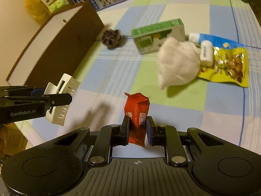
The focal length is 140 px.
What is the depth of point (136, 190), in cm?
4.0
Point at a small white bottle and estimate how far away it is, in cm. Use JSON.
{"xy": [206, 53], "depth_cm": 22.3}
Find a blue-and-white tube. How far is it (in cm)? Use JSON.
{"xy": [212, 38], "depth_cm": 25.2}
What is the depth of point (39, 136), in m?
0.287
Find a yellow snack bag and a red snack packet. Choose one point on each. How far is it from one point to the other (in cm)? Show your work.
Yellow snack bag: pixel (229, 67), depth: about 20.9 cm
Red snack packet: pixel (137, 115), depth: about 12.4 cm
Difference in the image plane: about 17.6 cm
Depth difference = 20.9 - 12.4 = 8.5 cm
Straight-line distance = sqrt(difference in the image plane^2 + depth difference^2) = sqrt(17.6^2 + 8.5^2) = 19.5 cm
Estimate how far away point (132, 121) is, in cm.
12.5
